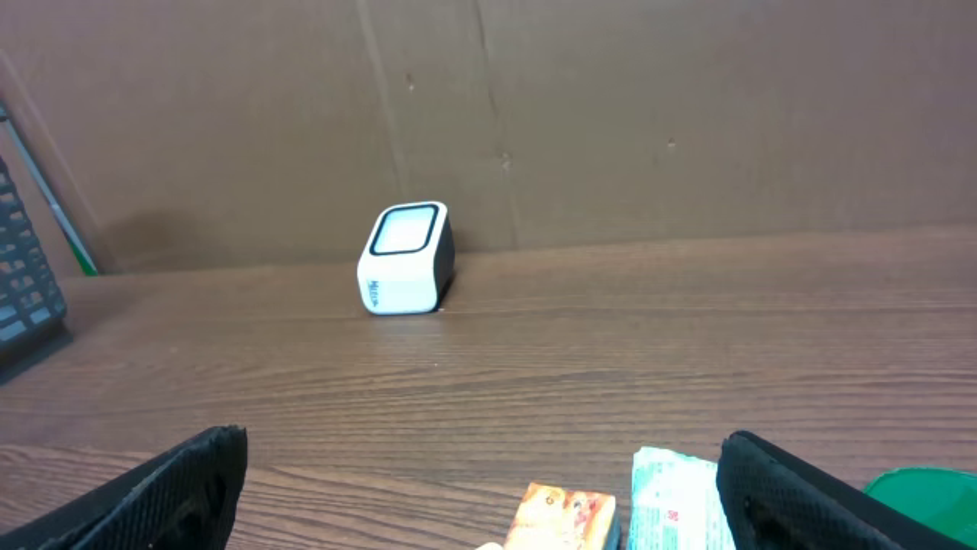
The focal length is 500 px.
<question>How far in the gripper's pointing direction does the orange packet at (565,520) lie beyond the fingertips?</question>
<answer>Approx. 4.3 in.</answer>
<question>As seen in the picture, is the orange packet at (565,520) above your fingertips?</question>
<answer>No.</answer>
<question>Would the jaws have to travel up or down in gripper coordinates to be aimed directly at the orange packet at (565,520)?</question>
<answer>Shift down.</answer>
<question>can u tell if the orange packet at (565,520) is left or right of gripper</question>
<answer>Hmm, right.</answer>
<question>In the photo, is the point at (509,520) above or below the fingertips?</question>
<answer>The point at (509,520) appears below the fingertips in the photo.</answer>
